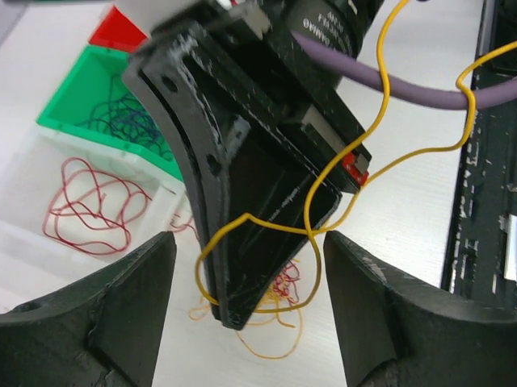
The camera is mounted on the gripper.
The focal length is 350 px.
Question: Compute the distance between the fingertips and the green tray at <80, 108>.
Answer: 37.8 cm

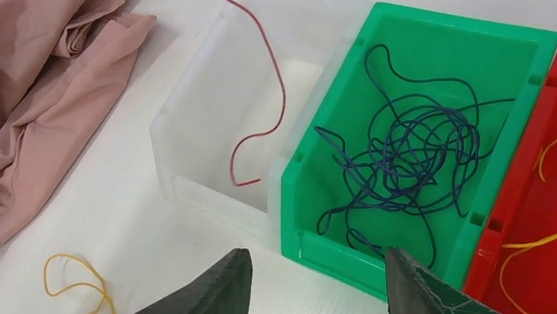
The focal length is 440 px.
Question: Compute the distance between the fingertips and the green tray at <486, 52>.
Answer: 20.6 cm

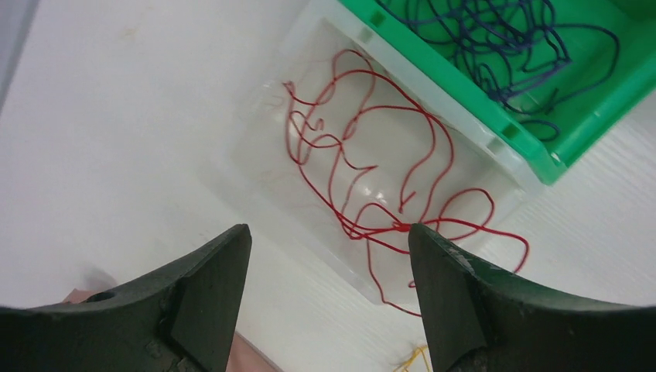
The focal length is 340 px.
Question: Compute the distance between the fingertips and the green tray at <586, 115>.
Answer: 16.5 cm

